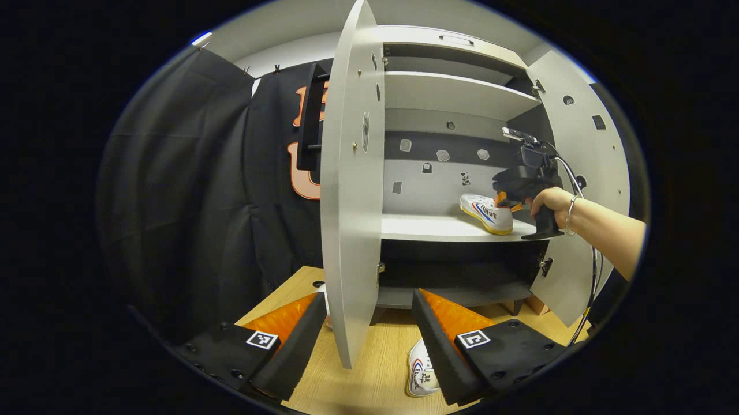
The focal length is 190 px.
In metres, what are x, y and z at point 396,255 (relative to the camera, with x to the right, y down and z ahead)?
(0.102, 0.192, 0.643)

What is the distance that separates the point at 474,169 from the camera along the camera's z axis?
0.610 meters

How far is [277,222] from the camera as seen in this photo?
898 mm

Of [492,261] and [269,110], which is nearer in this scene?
[492,261]

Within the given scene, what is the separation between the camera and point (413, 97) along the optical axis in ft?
1.754

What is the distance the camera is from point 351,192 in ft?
0.496

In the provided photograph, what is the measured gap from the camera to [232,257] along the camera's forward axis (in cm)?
77.8

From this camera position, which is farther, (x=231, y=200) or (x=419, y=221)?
(x=231, y=200)

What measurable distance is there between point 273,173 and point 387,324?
0.918 meters

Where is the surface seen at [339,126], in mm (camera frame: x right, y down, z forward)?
(-20, -66, 116)

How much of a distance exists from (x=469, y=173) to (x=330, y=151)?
651mm

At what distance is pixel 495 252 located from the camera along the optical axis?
597 mm

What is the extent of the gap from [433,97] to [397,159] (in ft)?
1.014

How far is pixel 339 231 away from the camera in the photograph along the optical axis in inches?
4.93

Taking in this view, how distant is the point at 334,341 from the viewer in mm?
357

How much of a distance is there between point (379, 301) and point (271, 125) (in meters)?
1.064

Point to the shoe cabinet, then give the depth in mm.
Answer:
(450, 92), 460 mm

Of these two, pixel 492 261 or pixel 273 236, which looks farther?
pixel 273 236
